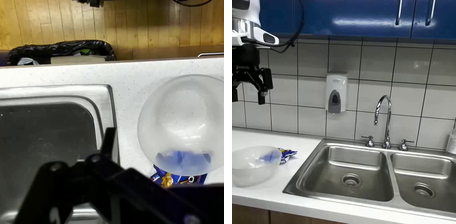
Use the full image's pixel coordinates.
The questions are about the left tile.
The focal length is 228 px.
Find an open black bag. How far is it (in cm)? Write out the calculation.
Position in the image: (39, 49)
Endpoints: (8, 55), (114, 49)
Apparent size = sqrt((114 - 8)**2 + (55 - 49)**2) = 106 px
True size ~ 37.1 cm
Distance = focal length * true size / apparent size = 228 * 37.1 / 106 = 79.8 cm
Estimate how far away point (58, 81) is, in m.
0.458
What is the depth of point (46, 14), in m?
1.201
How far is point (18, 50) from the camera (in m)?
0.794
